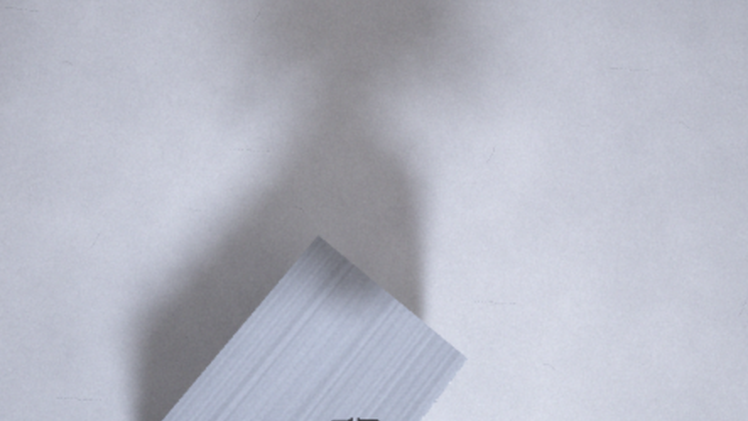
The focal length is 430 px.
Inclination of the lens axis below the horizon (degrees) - 79 deg
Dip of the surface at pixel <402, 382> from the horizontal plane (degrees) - 0 deg
